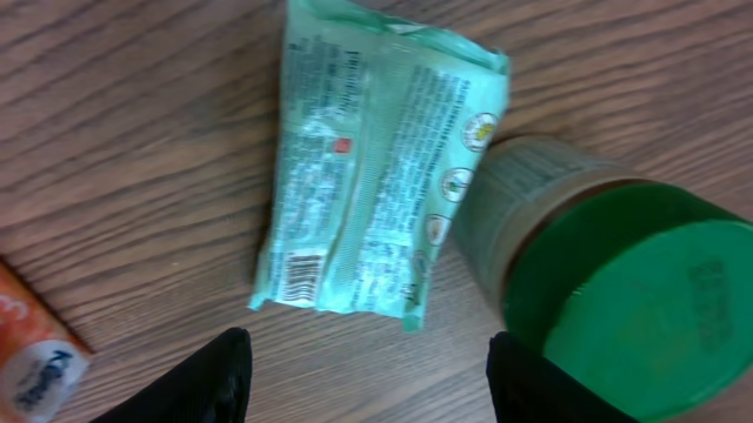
The Euclidean distance from the gripper fingertips to the snack bag at 45,357 is fifteen centimetres.
Going by the hand-eye camera, the hand must shift toward the teal packet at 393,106 up.
The gripper's remaining advance to be level with the teal packet is five centimetres.
